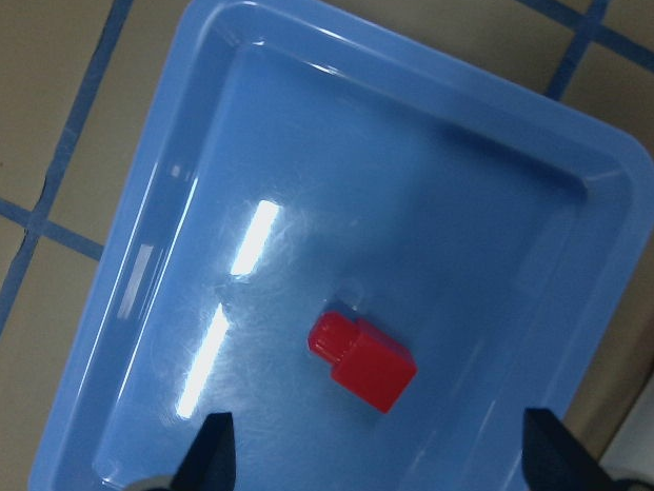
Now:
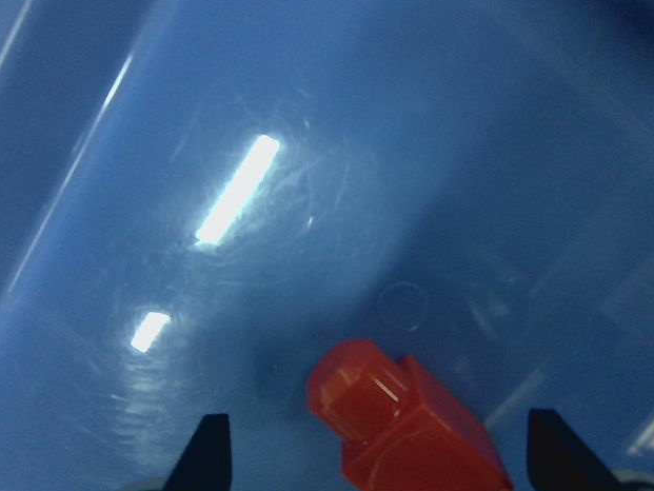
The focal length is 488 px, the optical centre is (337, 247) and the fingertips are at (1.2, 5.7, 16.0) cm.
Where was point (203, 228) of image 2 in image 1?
[239, 269]
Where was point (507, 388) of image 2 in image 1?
[422, 322]
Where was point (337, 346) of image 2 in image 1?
[321, 319]
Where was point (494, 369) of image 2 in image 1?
[410, 316]
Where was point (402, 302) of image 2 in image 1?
[351, 291]
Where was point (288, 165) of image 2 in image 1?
[276, 230]
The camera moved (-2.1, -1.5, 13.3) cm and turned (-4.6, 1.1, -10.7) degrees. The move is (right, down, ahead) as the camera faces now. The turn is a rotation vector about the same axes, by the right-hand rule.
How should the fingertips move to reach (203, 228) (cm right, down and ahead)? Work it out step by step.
Same point in image 1: (239, 269)
Lens distortion: small
Without the rotation = (239, 269) rotated by (4.6, -1.1, 10.7) degrees = (230, 210)
Shift in x = 230 - 203 = 27 px
Pixels from centre = 230 - 337 = -107 px
Depth = (focal length * move right - pixels from centre * move ahead) / shift = (488 * (-2.1) - (-107) * 13.3) / 27 = (-1024.8 - (-1423.1)) / 27 = 398.3 / 27 = 14.8 cm
Right of the camera = (x - centre x) * depth / focal length = (203 - 337) * 14.8 / 488 = -4.1 cm
Down from the camera = (y - centre y) * depth / focal length = (228 - 247) * 14.8 / 488 = -0.6 cm
From the fingertips = (right, down, depth) - fingertips = (-4.1, -0.6, 14.8) - (1.2, 5.7, 16.0) = (-5.3, -6.3, -1.2) cm
If I closed now, would that point be between the fingertips? no
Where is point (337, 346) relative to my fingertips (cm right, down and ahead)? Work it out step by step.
Same point in image 1: (321, 319)
Lens distortion: small
Without the rotation = (321, 319) rotated by (4.6, -1.1, 10.7) degrees = (302, 275)
Shift in y = 275 - 346 = -71 px
Pixels from centre = 275 - 247 = 28 px
Depth = (focal length * move down - pixels from centre * move ahead) / shift = (488 * (-1.5) - 28 * 13.3) / (-71) = (-732 - 372.4) / (-71) = -1104.4 / (-71) = 15.6 cm
Right of the camera = (x - centre x) * depth / focal length = (337 - 337) * 15.6 / 488 = 0.0 cm
Down from the camera = (y - centre y) * depth / focal length = (346 - 247) * 15.6 / 488 = 3.2 cm
From the fingertips = (right, down, depth) - fingertips = (0.0, 3.2, 15.6) - (1.2, 5.7, 16.0) = (-1.2, -2.5, -0.4) cm
If I closed now, would that point be between the fingertips? no
